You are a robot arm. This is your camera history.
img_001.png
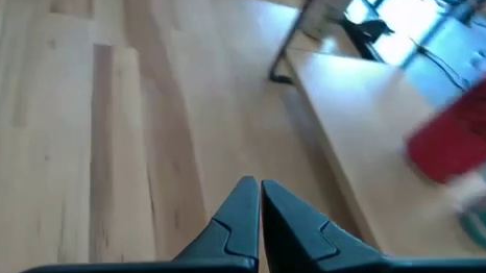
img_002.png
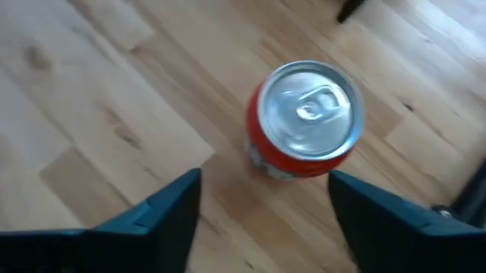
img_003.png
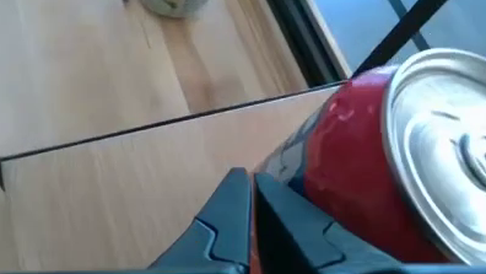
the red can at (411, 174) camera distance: 9.0 cm
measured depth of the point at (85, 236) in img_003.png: 16.1 cm
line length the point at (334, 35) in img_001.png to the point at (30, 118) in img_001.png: 47.6 cm
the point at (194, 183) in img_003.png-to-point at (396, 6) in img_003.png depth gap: 161.4 cm
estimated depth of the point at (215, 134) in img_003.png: 19.9 cm
